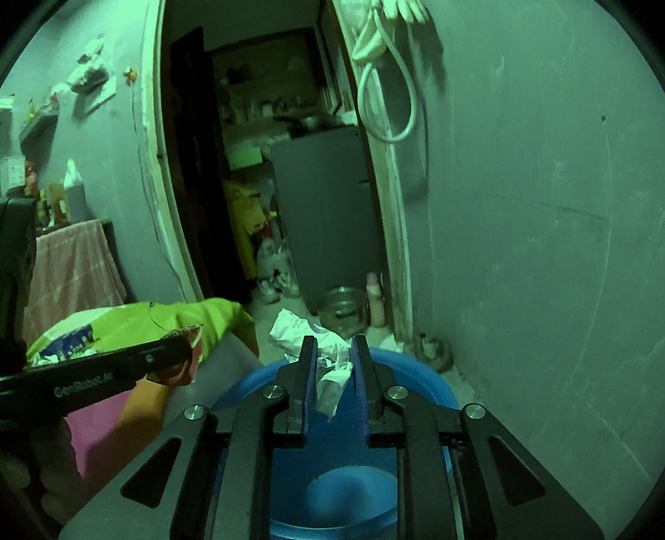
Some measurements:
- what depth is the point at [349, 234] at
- 1.146 metres
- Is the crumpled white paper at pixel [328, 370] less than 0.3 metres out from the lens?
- yes
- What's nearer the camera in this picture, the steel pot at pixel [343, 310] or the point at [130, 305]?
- the point at [130, 305]
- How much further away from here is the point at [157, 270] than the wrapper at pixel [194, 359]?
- 0.565 metres
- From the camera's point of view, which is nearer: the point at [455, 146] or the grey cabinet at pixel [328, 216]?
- the point at [455, 146]
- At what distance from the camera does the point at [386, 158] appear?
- 0.702 metres
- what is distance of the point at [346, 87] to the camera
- 1.309 metres
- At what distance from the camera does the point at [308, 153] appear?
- 1.003 metres
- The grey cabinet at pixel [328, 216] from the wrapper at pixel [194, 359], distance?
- 1.010 metres
